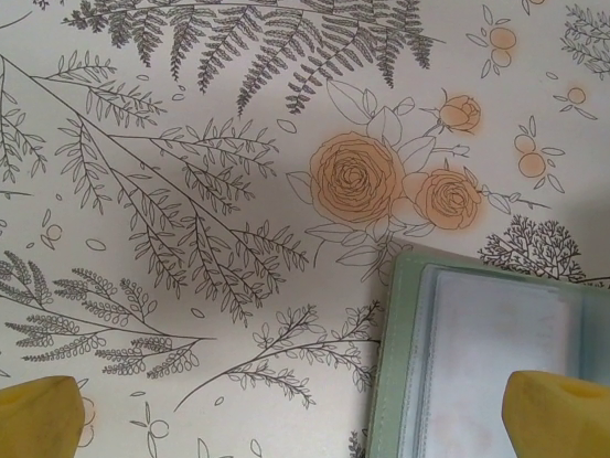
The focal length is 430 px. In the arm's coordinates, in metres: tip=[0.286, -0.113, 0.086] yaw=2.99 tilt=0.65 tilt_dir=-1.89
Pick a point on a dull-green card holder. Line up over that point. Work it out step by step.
Dull-green card holder: pixel (410, 289)
Spot straight below the gripper: (269, 360)
Error right in the image ≈ 0.054 m
Error up in the image ≈ 0.025 m
Image right, in the arm's axes = (cos(yaw), sin(yaw)) = (cos(2.99), sin(2.99)) = (-0.989, 0.151)
Image up, in the arm's axes = (-sin(yaw), cos(yaw)) = (-0.151, -0.989)
Move = error right × image right + error up × image up = 0.054 × (-0.989, 0.151) + 0.025 × (-0.151, -0.989) = (-0.057, -0.017) m
Target = tip + move = (0.286, -0.113) + (-0.057, -0.017) = (0.229, -0.130) m
Distance to move = √((-0.057)² + (-0.017)²) = 0.059 m
Lined up to begin with (within 0.02 m)? 0.059 ≥ 0.02, so no
